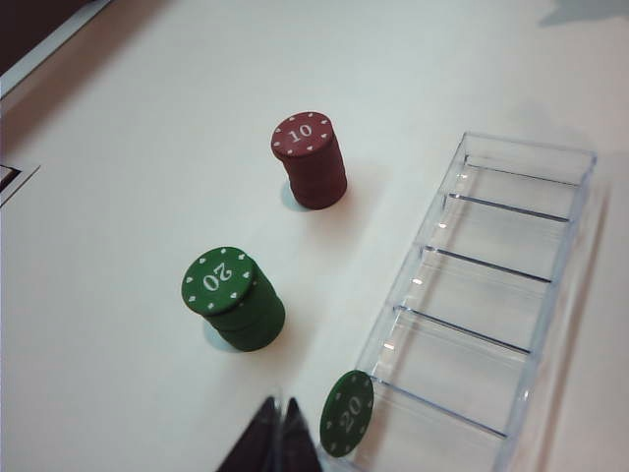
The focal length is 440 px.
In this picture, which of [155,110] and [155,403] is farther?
[155,110]

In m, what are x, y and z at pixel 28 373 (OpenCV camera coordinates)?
(-0.187, 0.087, 0.286)

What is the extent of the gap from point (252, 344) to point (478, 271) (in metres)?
0.135

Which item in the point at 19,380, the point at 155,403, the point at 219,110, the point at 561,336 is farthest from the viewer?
the point at 219,110

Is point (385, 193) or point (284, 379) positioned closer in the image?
point (284, 379)

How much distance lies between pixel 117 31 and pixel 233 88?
0.232m

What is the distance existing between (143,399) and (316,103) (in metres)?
0.257

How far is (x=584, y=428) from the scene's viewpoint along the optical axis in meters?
0.200

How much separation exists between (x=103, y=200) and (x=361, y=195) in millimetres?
215

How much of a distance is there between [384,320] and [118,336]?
17.0cm

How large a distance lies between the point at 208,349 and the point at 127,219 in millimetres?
142

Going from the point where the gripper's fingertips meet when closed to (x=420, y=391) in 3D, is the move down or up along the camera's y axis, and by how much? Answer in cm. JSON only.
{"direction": "down", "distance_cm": 4.0}

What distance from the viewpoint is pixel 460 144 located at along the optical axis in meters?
0.312

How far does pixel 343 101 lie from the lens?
36.9cm

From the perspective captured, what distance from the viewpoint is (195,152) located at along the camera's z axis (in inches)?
14.81

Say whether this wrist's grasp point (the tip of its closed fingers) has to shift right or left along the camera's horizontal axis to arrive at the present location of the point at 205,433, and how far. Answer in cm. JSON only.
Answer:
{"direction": "left", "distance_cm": 5.3}

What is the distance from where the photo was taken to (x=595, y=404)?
0.204 m

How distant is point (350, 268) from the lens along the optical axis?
0.904ft

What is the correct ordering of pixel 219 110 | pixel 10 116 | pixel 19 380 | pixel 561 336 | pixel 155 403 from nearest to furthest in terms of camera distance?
pixel 561 336 → pixel 155 403 → pixel 19 380 → pixel 219 110 → pixel 10 116

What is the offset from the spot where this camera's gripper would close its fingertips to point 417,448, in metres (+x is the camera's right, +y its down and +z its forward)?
(0.054, 0.062, 0.116)

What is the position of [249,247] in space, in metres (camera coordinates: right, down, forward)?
(-0.050, 0.007, 0.304)

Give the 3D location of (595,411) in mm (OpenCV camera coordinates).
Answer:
(123, 79, 203)

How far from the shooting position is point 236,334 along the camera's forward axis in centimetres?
24.0

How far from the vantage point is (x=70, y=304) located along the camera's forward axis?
31.1cm

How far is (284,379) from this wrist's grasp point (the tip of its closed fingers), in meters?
0.156

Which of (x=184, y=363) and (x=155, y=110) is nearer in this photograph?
(x=184, y=363)

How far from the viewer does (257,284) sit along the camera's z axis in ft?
0.747
